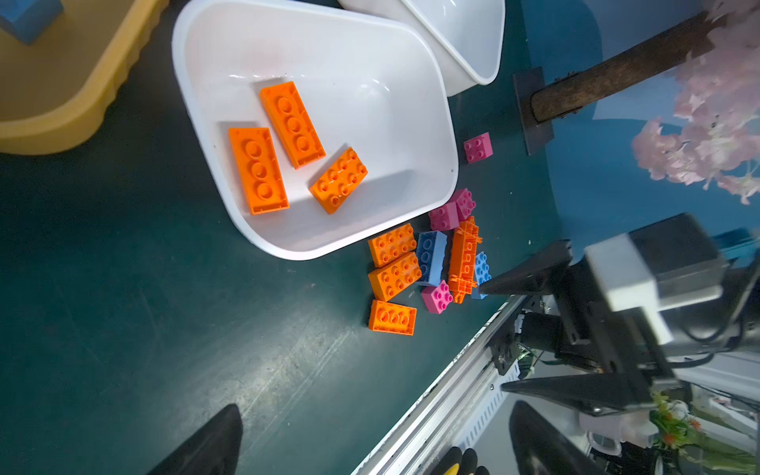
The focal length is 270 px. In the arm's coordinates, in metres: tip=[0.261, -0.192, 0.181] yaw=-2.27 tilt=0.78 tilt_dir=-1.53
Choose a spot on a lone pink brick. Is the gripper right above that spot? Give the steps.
Lone pink brick: pixel (478, 147)
Going straight down, the gripper lands at: (256, 326)
Error right in the picture ≈ 0.305 m
Error up in the picture ≈ 0.215 m
Picture right, in the arm's axes = (cos(yaw), sin(yaw)) = (cos(-2.27), sin(-2.27)) = (-0.644, -0.765)
Picture up, in the arm's axes = (-sin(yaw), cos(yaw)) = (0.765, -0.644)
Move = error right × picture right + error up × picture up = 0.305 × (-0.644, -0.765) + 0.215 × (0.765, -0.644) = (-0.032, -0.372) m
Goal = tip + move = (0.261, -0.192) + (-0.032, -0.372) = (0.229, -0.564) m
Length of the move = √((-0.032)² + (-0.372)²) = 0.373 m
Lined up (within 0.02 m)? 0.373 ≥ 0.02, so no
